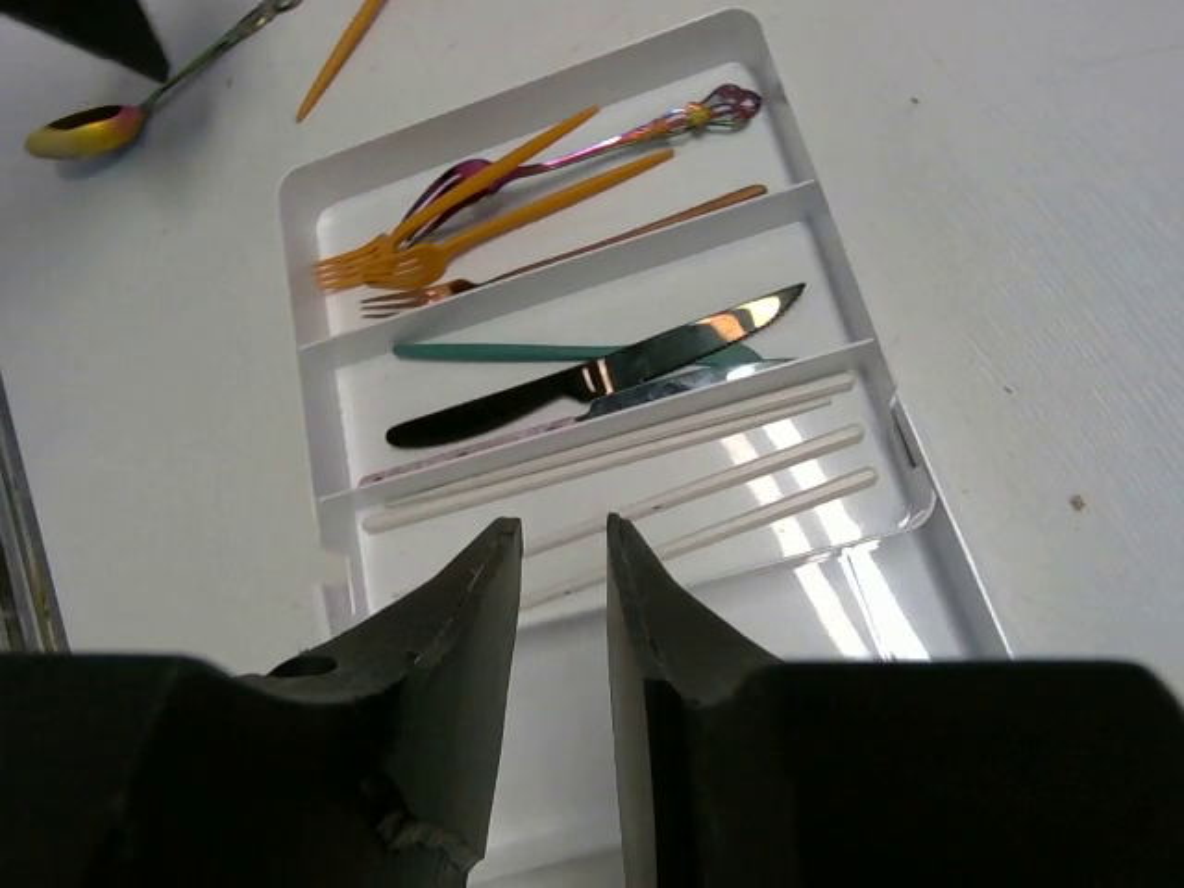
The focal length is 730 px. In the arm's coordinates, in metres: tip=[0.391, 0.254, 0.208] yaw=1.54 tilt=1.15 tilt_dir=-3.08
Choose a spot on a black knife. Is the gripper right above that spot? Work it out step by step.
Black knife: pixel (679, 346)
Spot straight below the gripper: (663, 595)
Offset right in the picture ≈ 0.010 m
Offset up in the picture ≈ 0.116 m
Picture right, in the arm's axes = (cos(yaw), sin(yaw)) = (cos(1.54), sin(1.54)) = (0.031, 1.000)
Picture up, in the arm's axes = (-sin(yaw), cos(yaw)) = (-1.000, 0.031)
Move = offset right × picture right + offset up × picture up = 0.010 × (0.031, 1.000) + 0.116 × (-1.000, 0.031) = (-0.116, 0.014) m
Goal = tip + move = (0.391, 0.254) + (-0.116, 0.014) = (0.275, 0.268) m
Distance to move = √((-0.116)² + 0.014²) = 0.117 m
Lined up (within 0.02 m)? 0.117 ≥ 0.02, so no
